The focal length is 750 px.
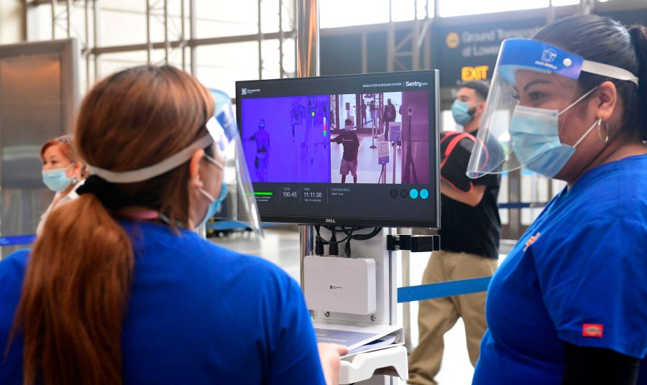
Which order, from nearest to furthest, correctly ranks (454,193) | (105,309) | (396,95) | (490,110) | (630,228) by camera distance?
(105,309) → (630,228) → (490,110) → (396,95) → (454,193)

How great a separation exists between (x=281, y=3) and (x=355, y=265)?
31.0ft

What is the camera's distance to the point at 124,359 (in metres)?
1.11

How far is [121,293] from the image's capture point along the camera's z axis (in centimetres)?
109

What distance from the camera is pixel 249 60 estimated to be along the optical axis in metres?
12.3

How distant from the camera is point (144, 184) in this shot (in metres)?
1.16

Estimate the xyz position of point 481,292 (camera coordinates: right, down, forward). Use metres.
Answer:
(0.82, 0.52, 3.90)

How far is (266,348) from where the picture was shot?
115cm

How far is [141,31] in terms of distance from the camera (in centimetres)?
1312

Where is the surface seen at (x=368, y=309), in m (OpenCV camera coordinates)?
(0.13, 0.35, 2.22)

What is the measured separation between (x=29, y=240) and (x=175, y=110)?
4411 millimetres

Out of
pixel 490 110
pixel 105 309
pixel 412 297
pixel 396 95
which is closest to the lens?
pixel 105 309

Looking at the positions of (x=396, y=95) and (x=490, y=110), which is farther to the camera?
(x=396, y=95)

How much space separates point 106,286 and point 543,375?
85cm

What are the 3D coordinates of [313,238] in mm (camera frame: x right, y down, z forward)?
(-31, 149, 2420)

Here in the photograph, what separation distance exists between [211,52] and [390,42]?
347cm

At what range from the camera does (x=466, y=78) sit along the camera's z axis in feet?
29.2

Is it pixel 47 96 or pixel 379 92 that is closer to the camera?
pixel 379 92

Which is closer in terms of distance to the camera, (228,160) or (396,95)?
(228,160)

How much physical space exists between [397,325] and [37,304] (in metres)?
1.39

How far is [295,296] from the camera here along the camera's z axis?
1.18 m

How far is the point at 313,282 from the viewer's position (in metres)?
2.31

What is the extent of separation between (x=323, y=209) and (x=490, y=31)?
7.01 m
